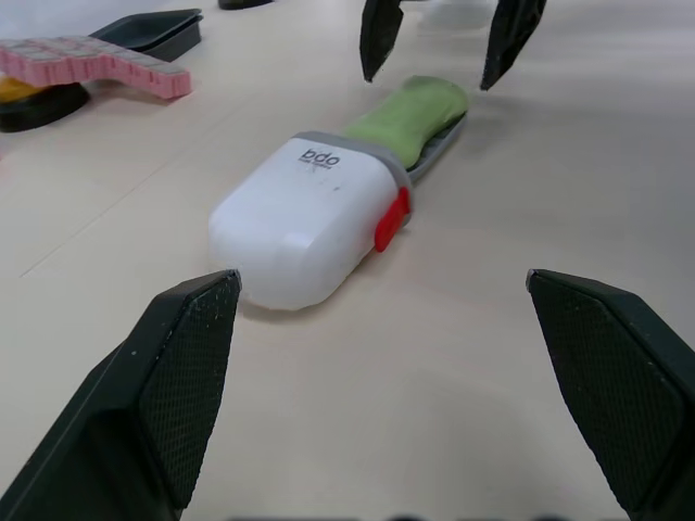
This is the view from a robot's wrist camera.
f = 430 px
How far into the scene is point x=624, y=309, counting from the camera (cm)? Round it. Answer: 7
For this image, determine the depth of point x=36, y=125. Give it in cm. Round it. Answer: 36
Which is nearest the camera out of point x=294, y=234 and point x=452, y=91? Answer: point x=294, y=234
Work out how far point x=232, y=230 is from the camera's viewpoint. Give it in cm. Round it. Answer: 16
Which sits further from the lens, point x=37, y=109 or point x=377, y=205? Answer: point x=37, y=109
